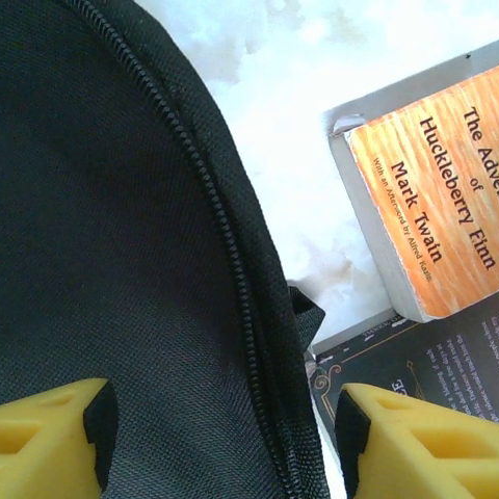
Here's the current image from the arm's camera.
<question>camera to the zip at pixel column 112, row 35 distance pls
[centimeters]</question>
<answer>10.8 cm</answer>
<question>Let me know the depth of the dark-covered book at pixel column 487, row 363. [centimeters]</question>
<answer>22.8 cm</answer>
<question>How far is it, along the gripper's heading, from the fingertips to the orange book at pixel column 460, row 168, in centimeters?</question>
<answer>13.9 cm</answer>
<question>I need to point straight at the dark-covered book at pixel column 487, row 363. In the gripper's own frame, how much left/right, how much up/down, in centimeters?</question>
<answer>right 14.7 cm, down 8.4 cm</answer>
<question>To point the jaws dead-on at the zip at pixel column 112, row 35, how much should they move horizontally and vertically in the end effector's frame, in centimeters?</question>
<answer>left 3.0 cm, up 7.6 cm</answer>
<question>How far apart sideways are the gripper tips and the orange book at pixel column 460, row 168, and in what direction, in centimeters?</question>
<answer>right 12.1 cm</answer>
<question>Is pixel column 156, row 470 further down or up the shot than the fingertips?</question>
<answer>down</answer>
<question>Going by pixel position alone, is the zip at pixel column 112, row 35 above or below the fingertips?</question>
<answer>above</answer>
